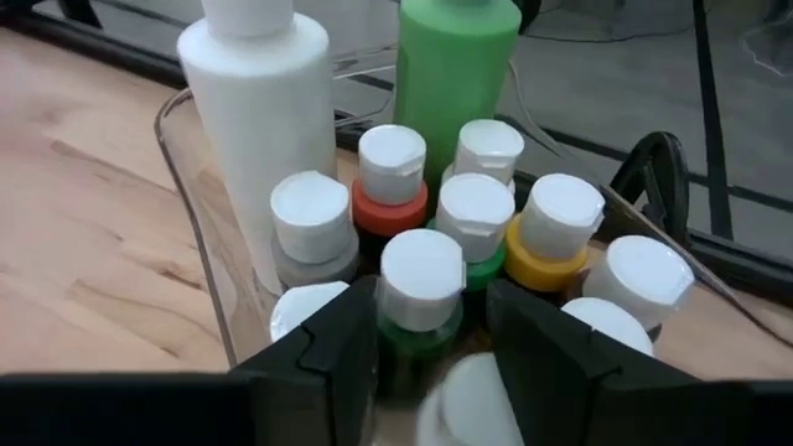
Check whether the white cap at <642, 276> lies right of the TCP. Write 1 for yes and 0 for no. 1
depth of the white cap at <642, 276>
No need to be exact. 13 cm
